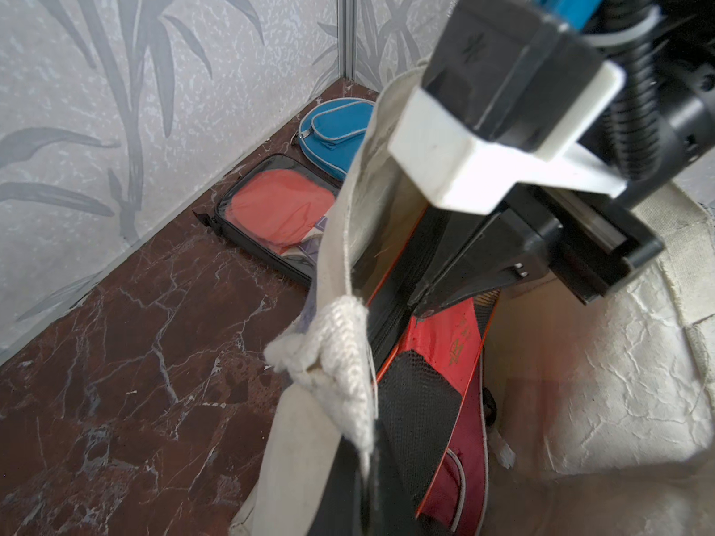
* **depth reading for point (489, 484) (mm):** 299
* **viewer distance to point (705, 90) (mm):** 113
* **the red paddle at (282, 213) depth (mm):** 482
* **point (27, 449) z distance from camera (mm):** 341
